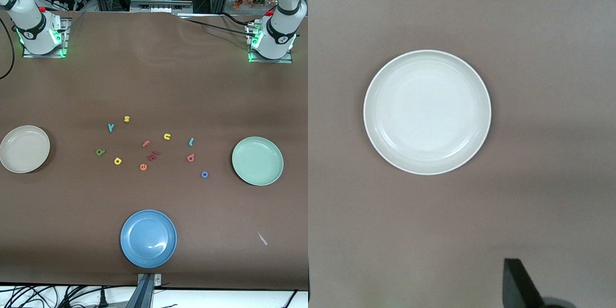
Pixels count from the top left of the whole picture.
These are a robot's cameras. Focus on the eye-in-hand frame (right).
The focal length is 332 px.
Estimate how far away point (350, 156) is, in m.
0.562
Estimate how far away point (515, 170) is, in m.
0.567
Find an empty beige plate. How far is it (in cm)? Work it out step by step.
Location: (427, 112)
Endpoints: (363, 112), (491, 112)
Size in the image = 491 − 363 = 128 px
True size ≈ 20.0 cm
Depth = focal length × true size / size in the image = 332 × 20.0 / 128 = 51.9 cm
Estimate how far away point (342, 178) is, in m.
0.575
